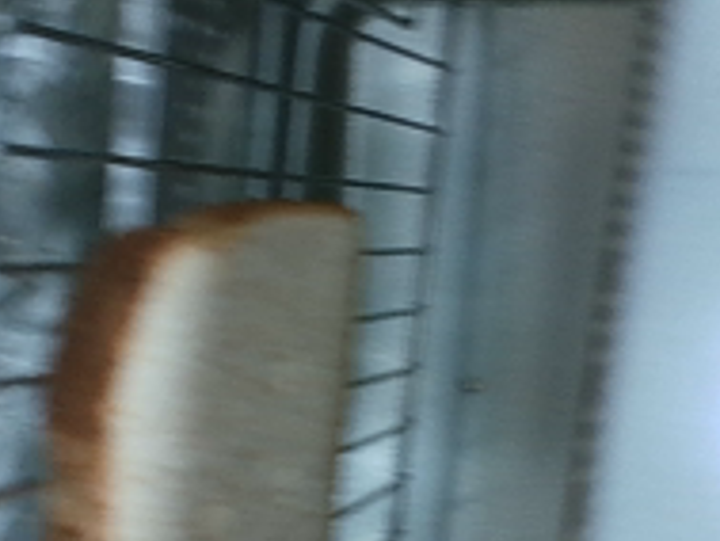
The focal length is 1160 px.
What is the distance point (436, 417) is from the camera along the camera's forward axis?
1.256 feet

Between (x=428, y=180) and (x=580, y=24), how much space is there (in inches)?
2.61

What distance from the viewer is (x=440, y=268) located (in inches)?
14.94

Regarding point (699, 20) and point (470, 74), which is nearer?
point (699, 20)

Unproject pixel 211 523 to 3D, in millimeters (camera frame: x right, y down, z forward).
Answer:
(-28, 47, 216)

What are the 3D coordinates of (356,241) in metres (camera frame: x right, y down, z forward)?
(-0.001, -0.006, 0.262)

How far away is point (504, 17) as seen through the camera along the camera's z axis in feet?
1.207

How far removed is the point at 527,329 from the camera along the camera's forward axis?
378 millimetres

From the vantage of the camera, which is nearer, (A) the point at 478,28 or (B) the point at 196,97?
(B) the point at 196,97

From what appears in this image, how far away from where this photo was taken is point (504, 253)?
0.377m

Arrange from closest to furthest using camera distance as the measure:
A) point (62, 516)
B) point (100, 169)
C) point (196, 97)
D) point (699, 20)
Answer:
point (699, 20), point (62, 516), point (100, 169), point (196, 97)

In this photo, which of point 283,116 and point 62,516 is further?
point 283,116

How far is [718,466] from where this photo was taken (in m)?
0.154

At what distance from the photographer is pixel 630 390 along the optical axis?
15.5 centimetres

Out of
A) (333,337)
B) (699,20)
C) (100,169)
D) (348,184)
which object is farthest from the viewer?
(348,184)

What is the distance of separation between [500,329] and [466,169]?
0.053 meters

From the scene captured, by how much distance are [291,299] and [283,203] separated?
1.9 cm

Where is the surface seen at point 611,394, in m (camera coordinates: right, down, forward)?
(0.033, 0.016, 0.155)

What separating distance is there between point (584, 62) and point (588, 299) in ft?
0.242

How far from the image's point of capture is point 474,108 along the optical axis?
1.227 ft

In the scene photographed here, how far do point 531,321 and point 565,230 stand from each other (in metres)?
0.031

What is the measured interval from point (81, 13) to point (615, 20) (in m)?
0.168

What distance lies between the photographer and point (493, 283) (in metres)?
0.378
